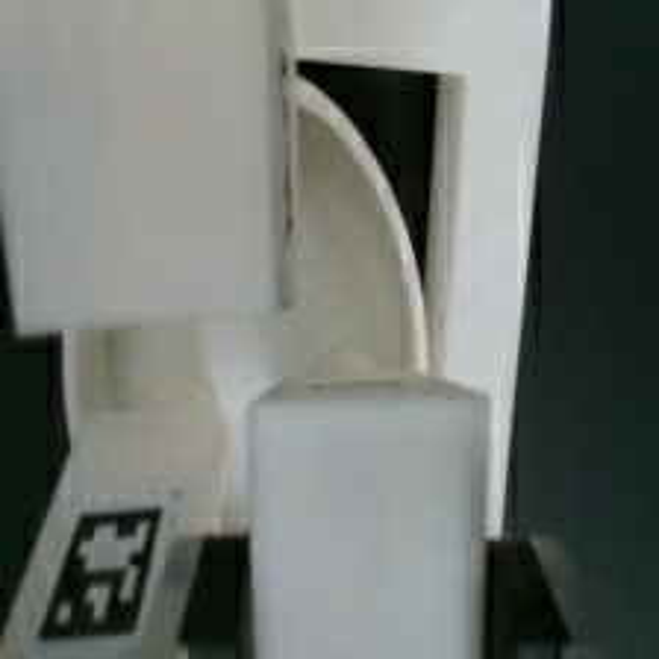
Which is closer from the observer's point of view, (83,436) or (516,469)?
(83,436)

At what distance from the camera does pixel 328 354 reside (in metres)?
0.149

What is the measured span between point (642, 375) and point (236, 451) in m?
0.142

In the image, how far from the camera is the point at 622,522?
0.174m

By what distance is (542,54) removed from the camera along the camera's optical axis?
0.117 meters

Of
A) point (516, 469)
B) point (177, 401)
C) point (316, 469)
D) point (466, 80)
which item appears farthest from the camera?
point (516, 469)

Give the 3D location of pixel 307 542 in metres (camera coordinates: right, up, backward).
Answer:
(-0.004, -0.019, -0.072)

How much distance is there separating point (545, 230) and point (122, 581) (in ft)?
0.450

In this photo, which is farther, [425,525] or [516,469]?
[516,469]

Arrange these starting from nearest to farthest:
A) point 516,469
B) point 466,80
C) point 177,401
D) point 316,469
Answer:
point 316,469, point 466,80, point 177,401, point 516,469

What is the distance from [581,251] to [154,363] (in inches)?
5.58

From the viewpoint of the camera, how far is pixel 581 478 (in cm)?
17.1

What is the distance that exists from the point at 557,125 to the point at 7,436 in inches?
7.63

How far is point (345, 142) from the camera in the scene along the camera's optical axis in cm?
12.5

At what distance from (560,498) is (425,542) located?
0.402 ft

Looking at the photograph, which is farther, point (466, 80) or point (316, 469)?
point (466, 80)

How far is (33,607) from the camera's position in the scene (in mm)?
99

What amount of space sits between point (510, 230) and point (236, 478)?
9.5 centimetres

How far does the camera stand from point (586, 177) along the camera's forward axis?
6.00 inches

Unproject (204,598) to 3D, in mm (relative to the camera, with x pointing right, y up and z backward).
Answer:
(-21, -24, -74)

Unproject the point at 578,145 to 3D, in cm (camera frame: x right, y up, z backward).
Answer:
(7.9, 3.2, -15.1)

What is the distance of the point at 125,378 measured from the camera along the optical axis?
148 mm

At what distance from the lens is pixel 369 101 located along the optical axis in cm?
14.5
